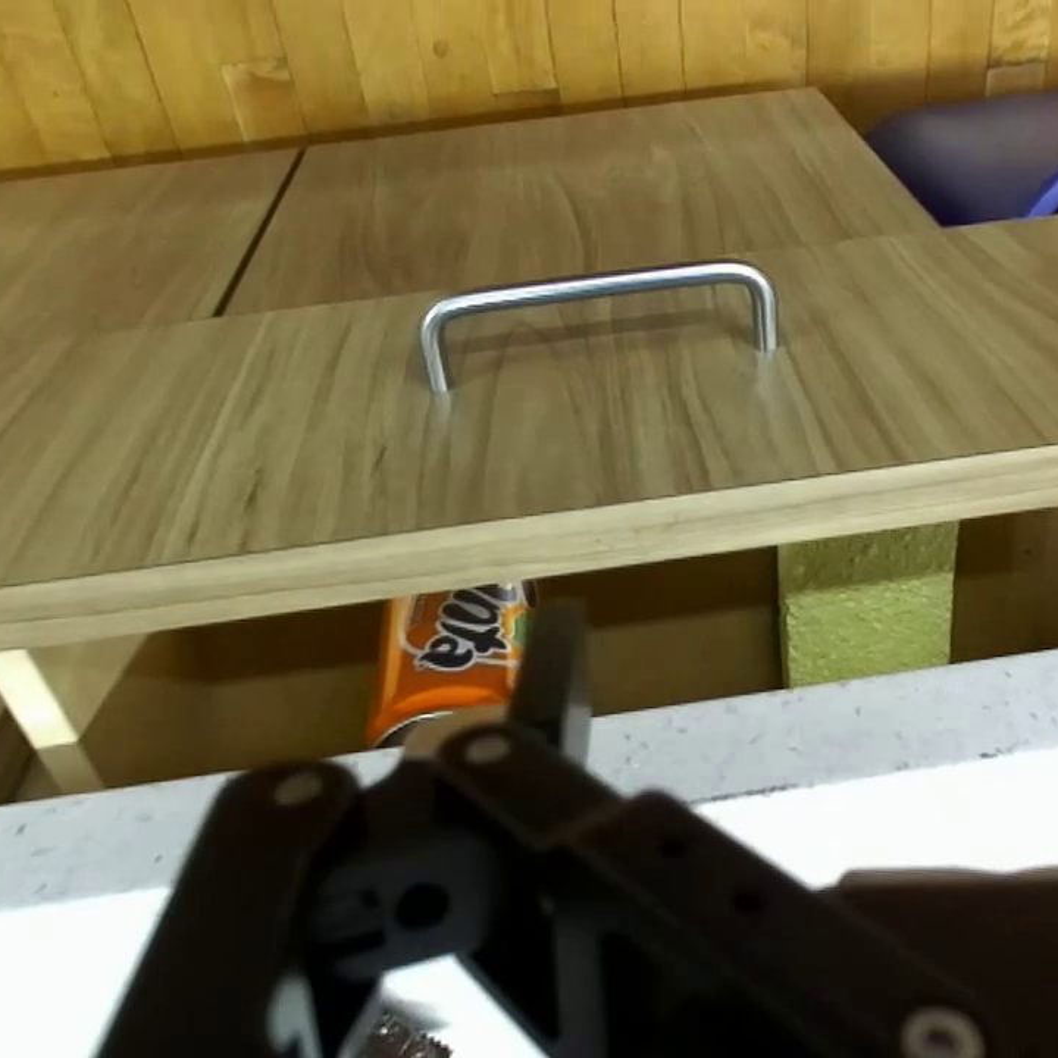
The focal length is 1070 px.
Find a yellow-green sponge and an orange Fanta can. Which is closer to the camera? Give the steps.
Yellow-green sponge: at (863, 582), depth ≈ 41.8 cm
Orange Fanta can: at (451, 629), depth ≈ 34.5 cm
Depths: 34.5 < 41.8
Answer: orange Fanta can
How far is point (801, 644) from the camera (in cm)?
42.6
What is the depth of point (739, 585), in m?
0.429
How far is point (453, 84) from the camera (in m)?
0.965
